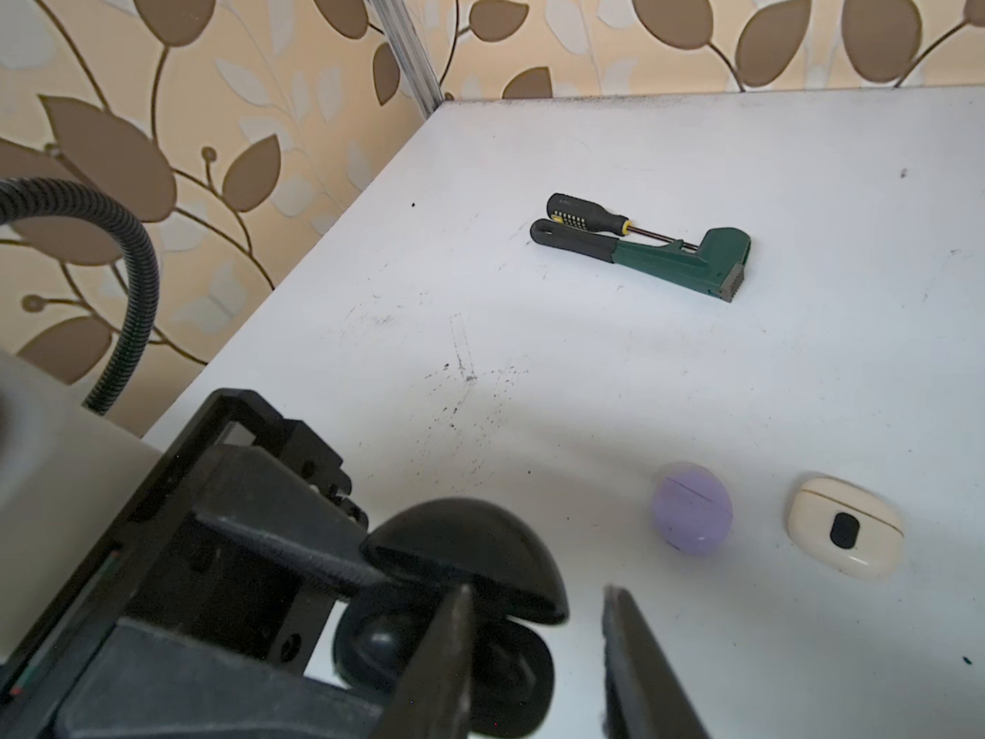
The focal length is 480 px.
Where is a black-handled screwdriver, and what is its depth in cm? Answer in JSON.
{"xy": [583, 214], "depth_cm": 48.9}
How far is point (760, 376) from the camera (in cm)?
35.7
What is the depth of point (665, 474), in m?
0.335
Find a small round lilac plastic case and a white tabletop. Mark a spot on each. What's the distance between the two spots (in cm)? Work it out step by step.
Small round lilac plastic case: at (692, 507), depth ≈ 31.2 cm
White tabletop: at (873, 315), depth ≈ 35.9 cm
Offset across the image ≈ 19.3 cm
Depth offset = 35.9 − 31.2 = 4.7 cm
Distance = √(offset across the image² + depth offset²) = √(19.3² + 4.7²) = 19.9 cm
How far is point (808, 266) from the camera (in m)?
0.402
